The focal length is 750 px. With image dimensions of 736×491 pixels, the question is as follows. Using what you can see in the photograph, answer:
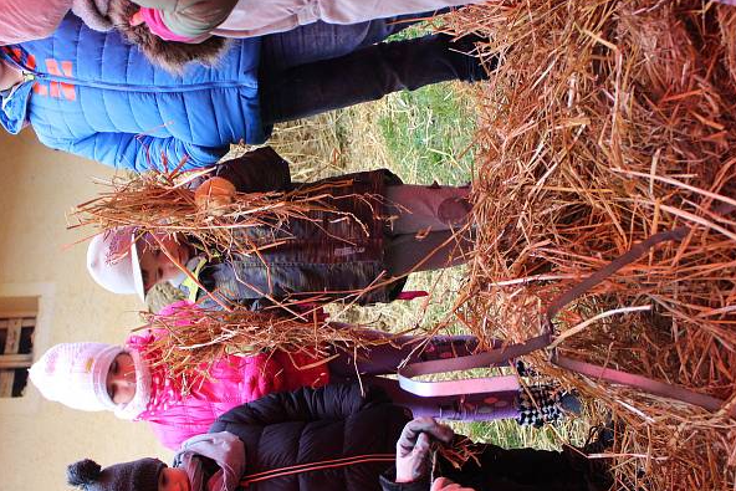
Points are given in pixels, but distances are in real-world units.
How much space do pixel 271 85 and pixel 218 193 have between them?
0.56 m

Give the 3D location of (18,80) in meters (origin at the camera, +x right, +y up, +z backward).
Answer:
(-1.15, 0.54, -2.40)

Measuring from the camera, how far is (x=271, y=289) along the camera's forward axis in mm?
2217

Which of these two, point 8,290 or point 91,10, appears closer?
point 91,10

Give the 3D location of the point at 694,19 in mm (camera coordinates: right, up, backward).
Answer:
(638, 444, -1488)

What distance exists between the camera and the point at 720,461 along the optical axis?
166cm

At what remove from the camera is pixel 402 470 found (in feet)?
6.41

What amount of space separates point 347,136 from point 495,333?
9.70 feet

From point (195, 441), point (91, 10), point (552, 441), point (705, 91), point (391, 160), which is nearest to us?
point (705, 91)

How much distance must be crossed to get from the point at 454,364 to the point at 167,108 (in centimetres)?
123

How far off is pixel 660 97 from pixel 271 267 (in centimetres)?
118

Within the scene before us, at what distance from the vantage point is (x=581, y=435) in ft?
9.54

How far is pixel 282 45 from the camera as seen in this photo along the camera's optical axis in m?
2.31

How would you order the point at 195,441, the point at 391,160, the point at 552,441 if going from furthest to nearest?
the point at 391,160
the point at 552,441
the point at 195,441

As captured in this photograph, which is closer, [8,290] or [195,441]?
[195,441]

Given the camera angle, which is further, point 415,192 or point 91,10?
point 415,192

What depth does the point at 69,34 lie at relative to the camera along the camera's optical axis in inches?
90.0

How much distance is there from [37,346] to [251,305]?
9.42 feet

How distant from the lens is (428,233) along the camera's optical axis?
2347mm

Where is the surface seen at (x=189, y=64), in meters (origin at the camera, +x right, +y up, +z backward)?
(-0.50, 0.50, -2.04)

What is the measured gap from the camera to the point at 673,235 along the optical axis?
4.85ft

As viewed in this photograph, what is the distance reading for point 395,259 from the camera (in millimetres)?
2337

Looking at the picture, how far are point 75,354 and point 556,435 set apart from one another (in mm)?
1914
